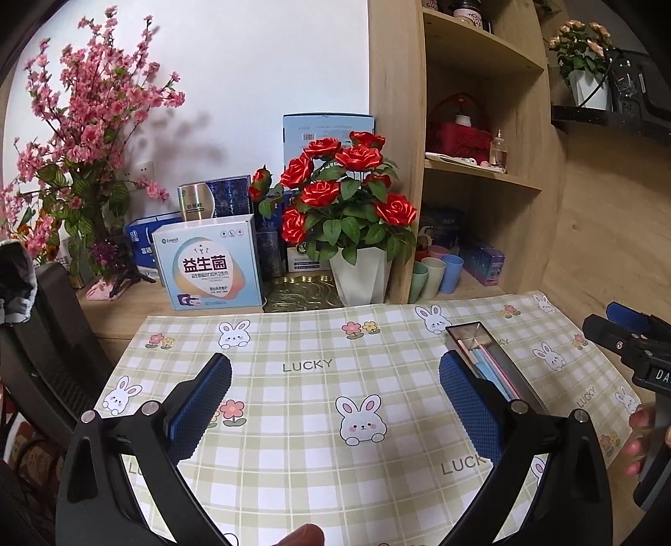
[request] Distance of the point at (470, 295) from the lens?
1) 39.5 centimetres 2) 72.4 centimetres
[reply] 2)
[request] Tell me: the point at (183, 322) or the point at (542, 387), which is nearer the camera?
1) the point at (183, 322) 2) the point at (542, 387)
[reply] 2)
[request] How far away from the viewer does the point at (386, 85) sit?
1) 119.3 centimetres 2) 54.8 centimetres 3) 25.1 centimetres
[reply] 2)
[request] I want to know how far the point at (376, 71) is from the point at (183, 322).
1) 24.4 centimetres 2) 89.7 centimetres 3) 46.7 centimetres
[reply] 2)
